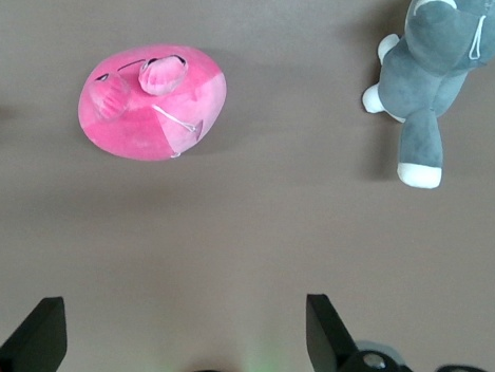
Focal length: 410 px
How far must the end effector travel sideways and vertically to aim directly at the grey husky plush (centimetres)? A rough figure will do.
right by 28 cm, up by 12 cm
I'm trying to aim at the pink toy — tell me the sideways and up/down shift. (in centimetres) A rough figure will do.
left by 5 cm, up by 8 cm
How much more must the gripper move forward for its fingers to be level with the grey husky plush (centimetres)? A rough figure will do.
32 cm
